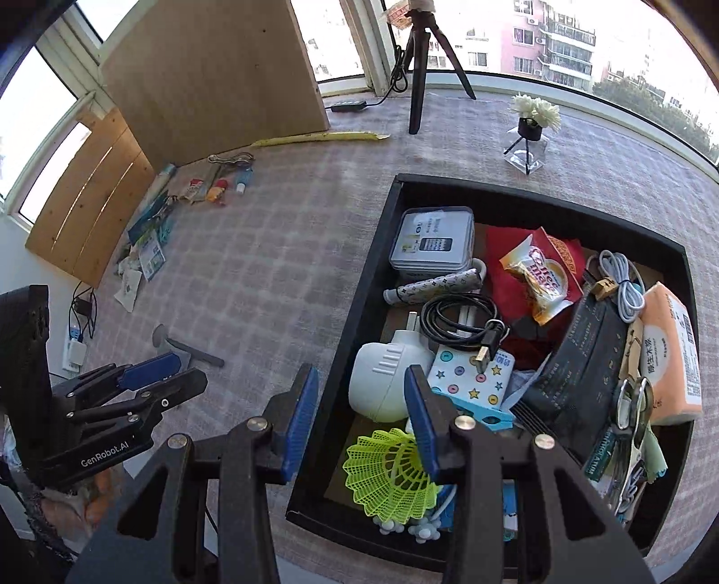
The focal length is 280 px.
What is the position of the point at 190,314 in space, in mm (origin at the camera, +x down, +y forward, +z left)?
(19, 310, 219)

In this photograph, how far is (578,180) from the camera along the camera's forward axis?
23.8 centimetres

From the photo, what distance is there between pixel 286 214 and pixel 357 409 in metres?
0.249

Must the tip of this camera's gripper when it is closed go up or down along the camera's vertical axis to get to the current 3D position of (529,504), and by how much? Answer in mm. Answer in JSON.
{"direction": "down", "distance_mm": 16}

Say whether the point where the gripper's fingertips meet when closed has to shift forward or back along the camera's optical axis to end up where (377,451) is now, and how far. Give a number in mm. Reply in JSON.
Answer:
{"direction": "forward", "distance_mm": 25}

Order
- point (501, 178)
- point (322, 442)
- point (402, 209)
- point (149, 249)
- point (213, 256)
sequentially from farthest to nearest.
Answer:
point (149, 249) > point (213, 256) > point (501, 178) > point (402, 209) > point (322, 442)

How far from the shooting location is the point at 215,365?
270mm

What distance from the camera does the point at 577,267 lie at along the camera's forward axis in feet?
0.556

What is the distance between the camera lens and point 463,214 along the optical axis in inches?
8.53

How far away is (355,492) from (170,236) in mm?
476

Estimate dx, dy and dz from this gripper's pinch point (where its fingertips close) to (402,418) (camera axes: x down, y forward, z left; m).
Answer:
(0.043, 0.042, -0.027)

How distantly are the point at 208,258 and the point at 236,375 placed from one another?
0.176m

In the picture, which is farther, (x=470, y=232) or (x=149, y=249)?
(x=149, y=249)

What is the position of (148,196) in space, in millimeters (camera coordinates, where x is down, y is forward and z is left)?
(-239, 469, 492)

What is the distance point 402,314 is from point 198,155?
0.562 metres

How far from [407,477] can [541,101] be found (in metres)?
0.367

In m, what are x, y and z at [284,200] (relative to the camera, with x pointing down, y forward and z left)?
(-0.129, 0.336, 0.099)

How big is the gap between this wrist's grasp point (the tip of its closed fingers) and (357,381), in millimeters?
51

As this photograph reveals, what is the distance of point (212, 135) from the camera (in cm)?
41.9

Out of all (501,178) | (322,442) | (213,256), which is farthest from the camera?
(213,256)

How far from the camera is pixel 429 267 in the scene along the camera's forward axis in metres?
0.209

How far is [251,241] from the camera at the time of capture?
1.062 ft

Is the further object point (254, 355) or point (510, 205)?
point (254, 355)

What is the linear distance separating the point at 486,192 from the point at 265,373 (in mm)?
265

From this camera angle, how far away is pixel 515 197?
7.95 inches

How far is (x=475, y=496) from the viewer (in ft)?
0.153

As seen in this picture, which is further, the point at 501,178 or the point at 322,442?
the point at 501,178
